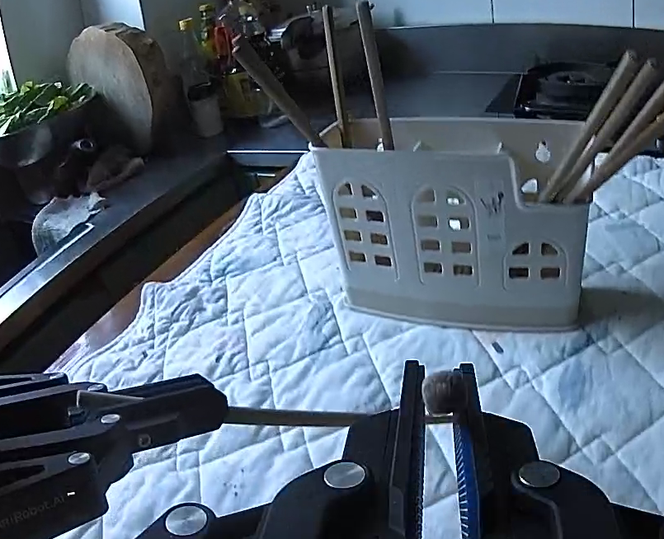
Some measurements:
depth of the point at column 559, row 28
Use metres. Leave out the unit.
0.942

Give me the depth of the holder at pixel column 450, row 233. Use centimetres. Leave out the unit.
33.5

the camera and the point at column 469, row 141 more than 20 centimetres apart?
yes

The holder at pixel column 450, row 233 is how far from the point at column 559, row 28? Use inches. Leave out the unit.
35.0

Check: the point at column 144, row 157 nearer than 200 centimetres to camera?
yes

